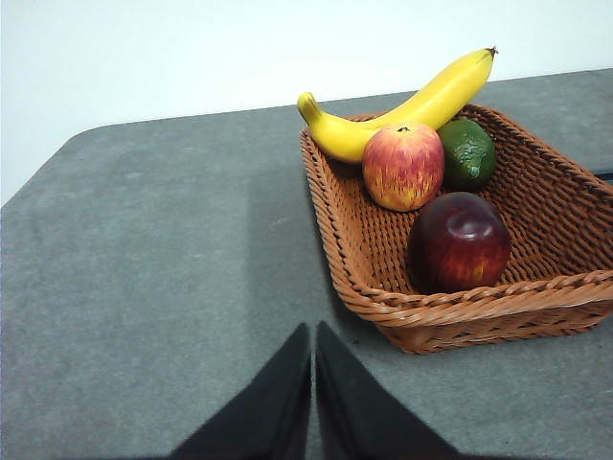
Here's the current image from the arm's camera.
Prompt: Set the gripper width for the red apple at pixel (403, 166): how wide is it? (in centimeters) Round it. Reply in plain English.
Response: The red apple at pixel (403, 166) is approximately 7 centimeters in width.

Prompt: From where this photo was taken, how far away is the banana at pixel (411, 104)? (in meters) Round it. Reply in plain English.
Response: From where the picture was taken, the banana at pixel (411, 104) is about 0.41 meters away.

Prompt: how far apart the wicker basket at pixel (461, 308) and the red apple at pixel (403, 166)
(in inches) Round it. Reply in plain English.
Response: The distance separating the wicker basket at pixel (461, 308) and the red apple at pixel (403, 166) is roughly 6 inches.

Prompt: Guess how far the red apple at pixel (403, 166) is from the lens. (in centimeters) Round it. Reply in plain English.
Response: From where the picture was taken, the red apple at pixel (403, 166) is about 34 centimeters away.

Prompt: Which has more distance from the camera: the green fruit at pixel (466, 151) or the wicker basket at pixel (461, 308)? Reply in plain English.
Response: Looking at the wicker basket at pixel (461, 308) and the green fruit at pixel (466, 151), the one further back is the green fruit.

